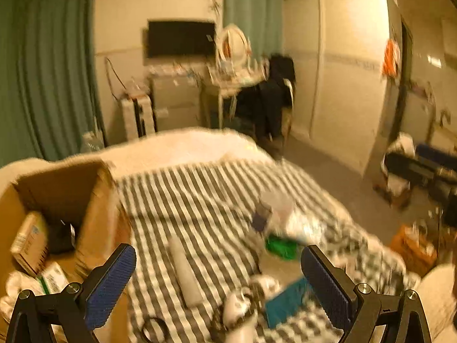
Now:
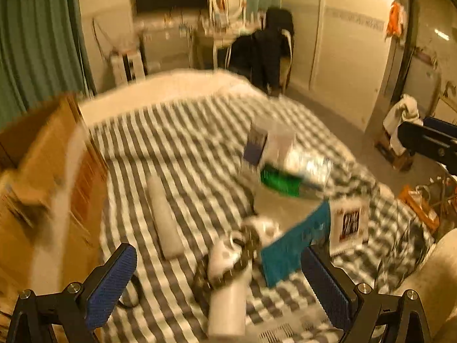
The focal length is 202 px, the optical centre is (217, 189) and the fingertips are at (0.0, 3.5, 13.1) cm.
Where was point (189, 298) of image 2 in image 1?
[207, 338]
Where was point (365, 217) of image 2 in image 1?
[351, 270]
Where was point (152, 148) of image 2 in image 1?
[171, 210]
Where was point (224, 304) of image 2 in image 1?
[236, 341]
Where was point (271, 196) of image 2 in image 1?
[273, 260]
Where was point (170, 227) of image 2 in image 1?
[190, 281]
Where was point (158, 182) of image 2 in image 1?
[177, 242]
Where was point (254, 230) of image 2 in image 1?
[259, 286]
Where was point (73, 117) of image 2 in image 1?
[108, 184]
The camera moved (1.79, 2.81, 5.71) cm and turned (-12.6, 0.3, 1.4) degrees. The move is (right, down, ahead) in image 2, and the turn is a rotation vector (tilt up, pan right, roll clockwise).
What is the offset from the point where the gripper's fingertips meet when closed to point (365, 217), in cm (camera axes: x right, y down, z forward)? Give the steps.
Match in image 1: (351, 270)
Lens distortion: too large to triangulate
Depth by eye ≈ 19.9 cm
Right of the camera ≈ 18.3 cm
Down from the camera ≈ 3.5 cm
From the fingertips = (right, down, depth) − fingertips = (18.3, 3.5, 19.9) − (0.0, 3.5, 13.1) = (18.3, 0.0, 6.8) cm
Would the fingertips close on that exact spot? no
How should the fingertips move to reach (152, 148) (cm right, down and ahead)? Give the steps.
Match in image 1: (171, 210)
Lens distortion: too large to triangulate
Depth by eye ≈ 31.1 cm
Right of the camera ≈ -10.6 cm
Down from the camera ≈ -6.7 cm
From the fingertips = (right, down, depth) − fingertips = (-10.6, -6.7, 31.1) − (0.0, 3.5, 13.1) = (-10.6, -10.2, 18.0) cm
Would the fingertips close on that exact spot? no
